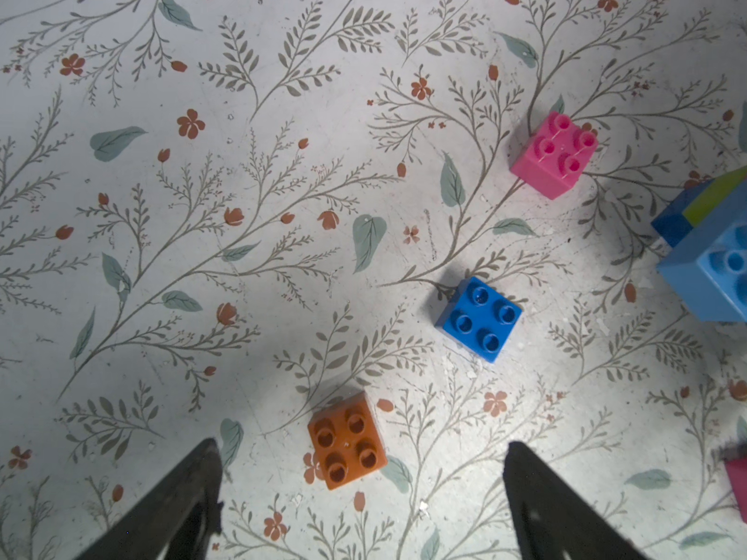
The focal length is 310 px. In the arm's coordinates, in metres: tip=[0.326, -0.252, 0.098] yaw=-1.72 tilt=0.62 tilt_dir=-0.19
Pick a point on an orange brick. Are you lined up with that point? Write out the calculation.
Orange brick: pixel (342, 428)
Spot straight below the gripper: (368, 407)
Error right in the image: about -0.014 m
Error up in the image: about -0.009 m
Image right, in the arm's axes = (cos(yaw), sin(yaw)) = (cos(-1.72), sin(-1.72)) = (-0.149, -0.989)
Image up, in the arm's axes = (-sin(yaw), cos(yaw)) = (0.989, -0.149)
Move = error right * image right + error up * image up = -0.014 * (-0.149, -0.989) + (-0.009) * (0.989, -0.149) = (-0.007, 0.015) m
Goal = tip + move = (0.326, -0.252) + (-0.007, 0.015) = (0.319, -0.237) m
Distance to move = sqrt((-0.007)^2 + 0.015^2) = 0.017 m
Lined up (within 0.02 m)? 0.017 < 0.02, so yes
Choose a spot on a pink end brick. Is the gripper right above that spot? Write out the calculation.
Pink end brick: pixel (557, 152)
Spot straight below the gripper: (368, 407)
Error right in the image: about 0.104 m
Error up in the image: about 0.127 m
Image right, in the arm's axes = (cos(yaw), sin(yaw)) = (cos(-1.72), sin(-1.72)) = (-0.149, -0.989)
Image up, in the arm's axes = (-sin(yaw), cos(yaw)) = (0.989, -0.149)
Move = error right * image right + error up * image up = 0.104 * (-0.149, -0.989) + 0.127 * (0.989, -0.149) = (0.110, -0.122) m
Goal = tip + move = (0.326, -0.252) + (0.110, -0.122) = (0.436, -0.374) m
Distance to move = sqrt(0.110^2 + (-0.122)^2) = 0.164 m
Lined up (within 0.02 m)? 0.164 >= 0.02, so no
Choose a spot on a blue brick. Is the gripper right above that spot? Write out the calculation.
Blue brick: pixel (479, 318)
Spot straight below the gripper: (368, 407)
Error right in the image: about 0.058 m
Error up in the image: about 0.041 m
Image right, in the arm's axes = (cos(yaw), sin(yaw)) = (cos(-1.72), sin(-1.72)) = (-0.149, -0.989)
Image up, in the arm's axes = (-sin(yaw), cos(yaw)) = (0.989, -0.149)
Move = error right * image right + error up * image up = 0.058 * (-0.149, -0.989) + 0.041 * (0.989, -0.149) = (0.032, -0.063) m
Goal = tip + move = (0.326, -0.252) + (0.032, -0.063) = (0.358, -0.315) m
Distance to move = sqrt(0.032^2 + (-0.063)^2) = 0.071 m
Lined up (within 0.02 m)? 0.071 >= 0.02, so no
